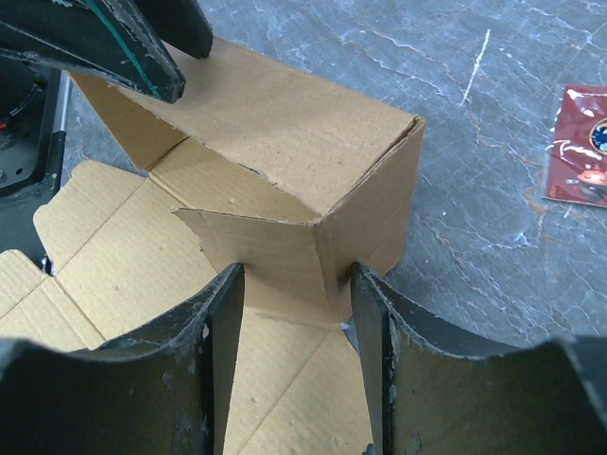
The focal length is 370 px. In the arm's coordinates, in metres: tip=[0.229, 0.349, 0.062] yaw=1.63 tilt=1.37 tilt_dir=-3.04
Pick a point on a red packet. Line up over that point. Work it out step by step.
Red packet: at (576, 179)
Going straight down, the gripper lands at: (296, 273)
Offset right in the picture ≈ 0.137 m
Offset up in the picture ≈ 0.054 m
Picture right, in the arm's axes = (cos(yaw), sin(yaw)) = (cos(1.63), sin(1.63)) = (-0.059, 0.998)
Picture up, in the arm's axes = (-sin(yaw), cos(yaw)) = (-0.998, -0.059)
Move = offset right * picture right + offset up * picture up = 0.137 * (-0.059, 0.998) + 0.054 * (-0.998, -0.059) = (-0.062, 0.134) m
Target = tip + move = (0.229, 0.349) + (-0.062, 0.134) = (0.167, 0.483) m
Distance to move = sqrt((-0.062)^2 + 0.134^2) = 0.148 m
Lined up before the move (within 0.02 m)? 0.148 >= 0.02, so no
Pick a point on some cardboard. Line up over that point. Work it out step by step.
Cardboard: at (287, 172)
Going straight down, the gripper lands at: (296, 273)
Offset right in the picture ≈ 0.007 m, ignoring height (the point only appears left of the landing spot because of the viewpoint)
Offset up in the picture ≈ 0.018 m
Picture right, in the arm's axes = (cos(yaw), sin(yaw)) = (cos(1.63), sin(1.63)) = (-0.059, 0.998)
Picture up, in the arm's axes = (-sin(yaw), cos(yaw)) = (-0.998, -0.059)
Move = offset right * picture right + offset up * picture up = 0.007 * (-0.059, 0.998) + 0.018 * (-0.998, -0.059) = (-0.018, 0.006) m
Target = tip + move = (0.229, 0.349) + (-0.018, 0.006) = (0.211, 0.355) m
Distance to move = sqrt((-0.018)^2 + 0.006^2) = 0.019 m
Lined up before the move (within 0.02 m)? 0.019 < 0.02, so yes
